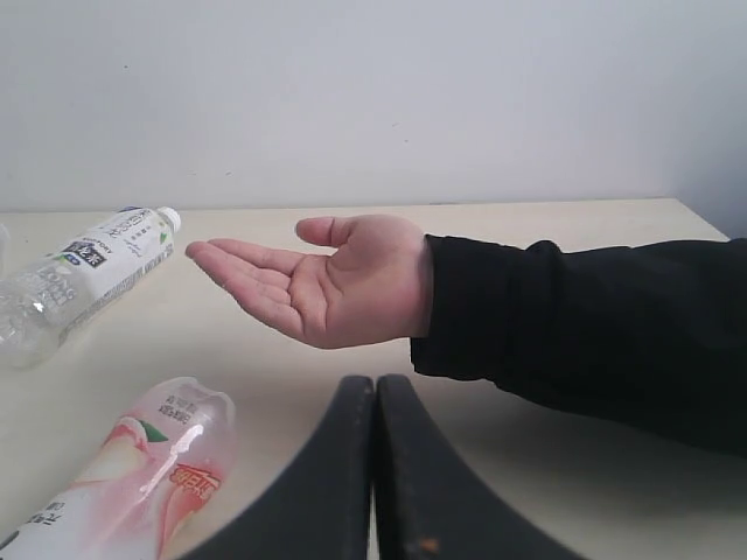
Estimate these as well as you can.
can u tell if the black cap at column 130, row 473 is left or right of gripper Left
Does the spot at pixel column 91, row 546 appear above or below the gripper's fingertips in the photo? Below
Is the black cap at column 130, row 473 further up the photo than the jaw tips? No
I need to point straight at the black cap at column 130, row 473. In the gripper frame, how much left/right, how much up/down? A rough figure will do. Left by 4in, then down by 4in
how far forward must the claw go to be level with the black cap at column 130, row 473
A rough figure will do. About 4in
